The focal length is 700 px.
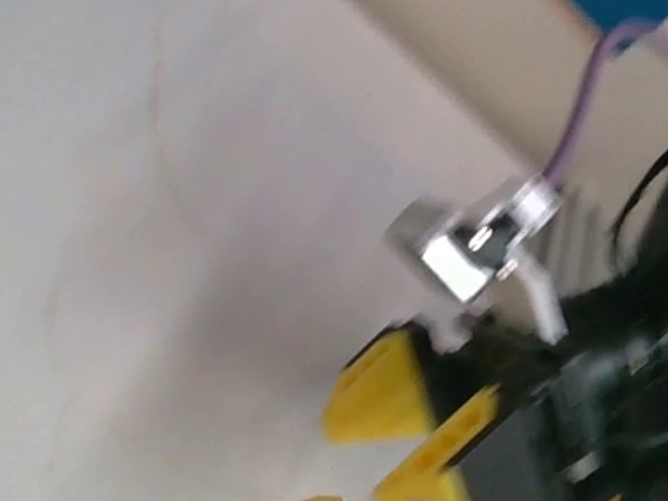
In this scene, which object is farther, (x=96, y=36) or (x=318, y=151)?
(x=318, y=151)

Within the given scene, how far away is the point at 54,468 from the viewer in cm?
32.1

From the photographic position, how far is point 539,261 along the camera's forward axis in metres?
0.628

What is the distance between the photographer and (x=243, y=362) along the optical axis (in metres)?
0.404

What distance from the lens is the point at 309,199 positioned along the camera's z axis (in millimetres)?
495

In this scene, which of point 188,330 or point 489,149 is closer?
point 188,330

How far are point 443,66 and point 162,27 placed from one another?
11.54 inches

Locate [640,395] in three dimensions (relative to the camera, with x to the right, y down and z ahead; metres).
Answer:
(0.145, 0.069, 0.322)

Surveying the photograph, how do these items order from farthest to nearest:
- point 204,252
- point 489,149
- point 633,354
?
1. point 489,149
2. point 204,252
3. point 633,354

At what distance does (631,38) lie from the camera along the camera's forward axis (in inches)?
23.51

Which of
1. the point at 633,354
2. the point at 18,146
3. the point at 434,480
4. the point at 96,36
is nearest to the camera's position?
the point at 434,480

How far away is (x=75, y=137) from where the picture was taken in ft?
1.340

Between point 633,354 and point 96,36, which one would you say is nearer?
point 633,354

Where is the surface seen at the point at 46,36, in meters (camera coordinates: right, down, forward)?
(-0.173, -0.129, 0.429)

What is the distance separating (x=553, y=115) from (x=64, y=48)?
444mm

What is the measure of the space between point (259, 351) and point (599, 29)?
0.420 metres

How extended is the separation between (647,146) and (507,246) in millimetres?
442

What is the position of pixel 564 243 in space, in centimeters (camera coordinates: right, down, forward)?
(22.3, -0.7, 66.6)

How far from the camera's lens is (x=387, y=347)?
1.172ft

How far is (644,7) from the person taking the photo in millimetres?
578

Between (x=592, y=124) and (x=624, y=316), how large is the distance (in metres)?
0.389

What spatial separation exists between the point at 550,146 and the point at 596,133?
0.046 meters

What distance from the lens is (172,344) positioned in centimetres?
38.4
